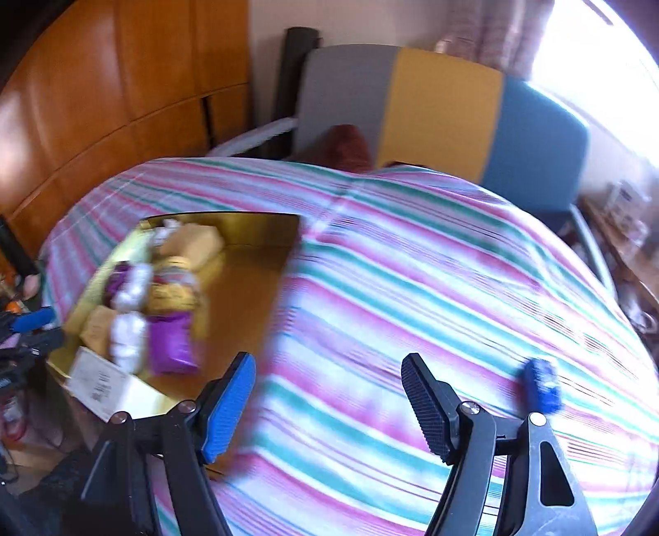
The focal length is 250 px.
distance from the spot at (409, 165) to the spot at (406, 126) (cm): 40.0
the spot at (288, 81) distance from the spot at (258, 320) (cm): 110.2
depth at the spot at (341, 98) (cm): 75.2
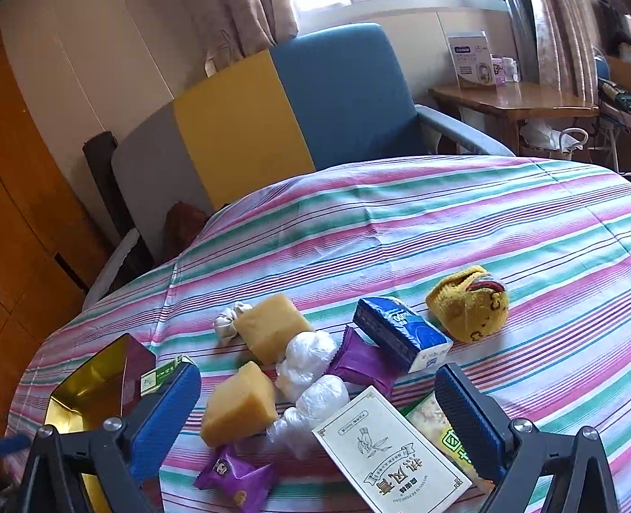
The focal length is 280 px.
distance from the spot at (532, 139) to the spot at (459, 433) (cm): 99.3
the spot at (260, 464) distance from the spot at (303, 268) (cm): 23.9
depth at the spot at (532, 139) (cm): 65.8
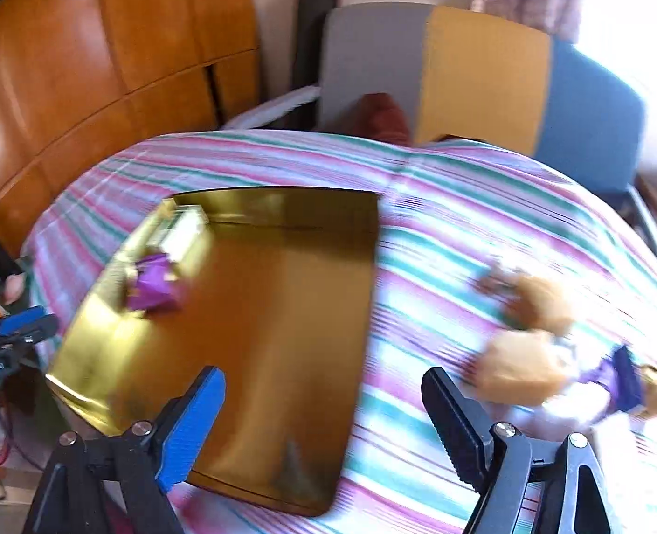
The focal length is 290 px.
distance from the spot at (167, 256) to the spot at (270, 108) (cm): 67.2
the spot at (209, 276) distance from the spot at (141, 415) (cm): 16.2
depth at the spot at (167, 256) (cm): 27.7
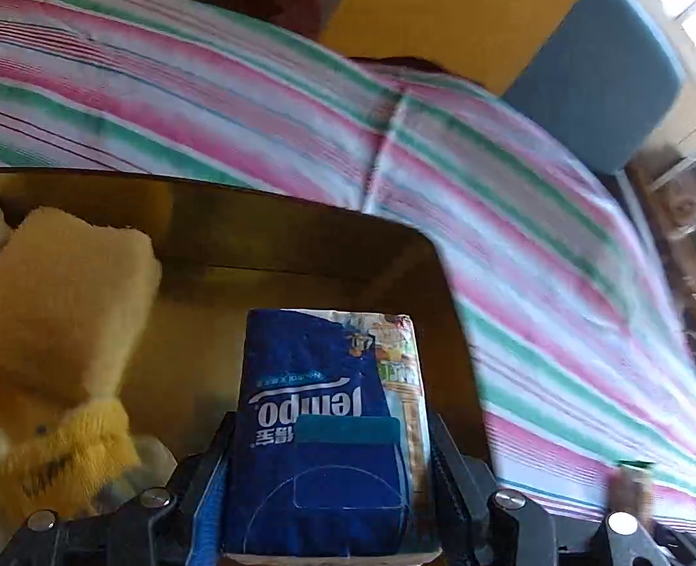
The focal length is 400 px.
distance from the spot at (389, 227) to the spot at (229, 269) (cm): 7.8
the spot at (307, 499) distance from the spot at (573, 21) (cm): 90.3
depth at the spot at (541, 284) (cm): 34.5
